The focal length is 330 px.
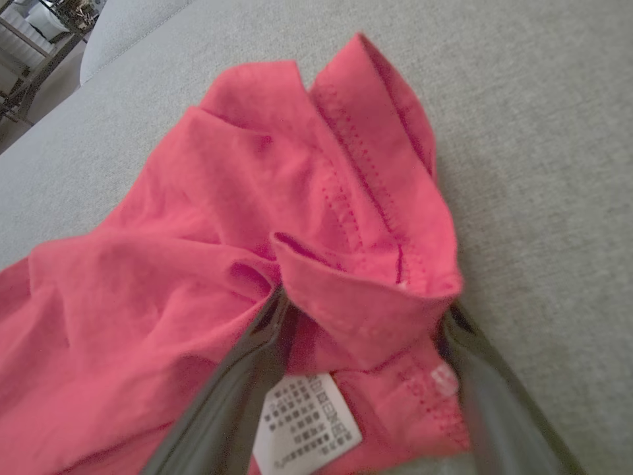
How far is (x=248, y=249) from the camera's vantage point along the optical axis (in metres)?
0.106

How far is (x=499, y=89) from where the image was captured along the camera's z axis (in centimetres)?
10.9

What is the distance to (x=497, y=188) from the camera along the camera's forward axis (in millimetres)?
96

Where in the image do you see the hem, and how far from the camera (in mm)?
[364, 310], 76 mm

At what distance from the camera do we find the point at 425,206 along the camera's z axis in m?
0.088

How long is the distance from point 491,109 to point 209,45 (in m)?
0.194

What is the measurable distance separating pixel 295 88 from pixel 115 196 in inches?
5.73

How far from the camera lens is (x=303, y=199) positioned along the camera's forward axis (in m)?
0.098

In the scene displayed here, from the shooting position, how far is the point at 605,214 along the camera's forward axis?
3.13 inches

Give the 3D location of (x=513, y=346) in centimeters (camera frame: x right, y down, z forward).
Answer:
(5.2, 2.9, 7.9)

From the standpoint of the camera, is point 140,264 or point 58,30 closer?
point 140,264

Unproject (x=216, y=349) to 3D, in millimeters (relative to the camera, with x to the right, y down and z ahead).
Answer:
(-29, 33, 98)

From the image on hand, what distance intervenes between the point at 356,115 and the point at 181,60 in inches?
7.81

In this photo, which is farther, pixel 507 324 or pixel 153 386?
pixel 153 386

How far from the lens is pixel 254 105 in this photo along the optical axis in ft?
0.342

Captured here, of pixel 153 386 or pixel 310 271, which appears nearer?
pixel 310 271

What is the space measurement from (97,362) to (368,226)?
0.110 metres

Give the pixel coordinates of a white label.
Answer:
[305,421]

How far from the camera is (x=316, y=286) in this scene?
0.080 meters
